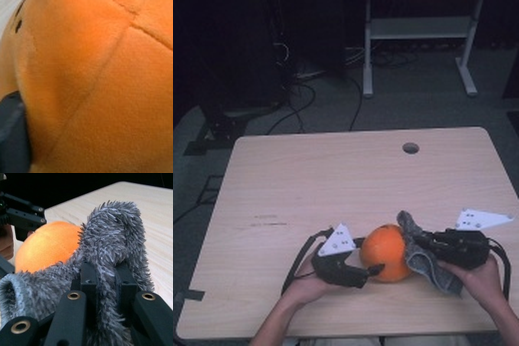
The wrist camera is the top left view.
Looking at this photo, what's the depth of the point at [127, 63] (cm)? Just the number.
7.3
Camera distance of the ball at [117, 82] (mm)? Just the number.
74
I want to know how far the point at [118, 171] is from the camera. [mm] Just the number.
80
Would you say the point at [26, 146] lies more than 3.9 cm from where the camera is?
yes
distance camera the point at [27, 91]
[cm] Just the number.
8.3
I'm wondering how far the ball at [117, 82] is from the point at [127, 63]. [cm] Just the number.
0.6
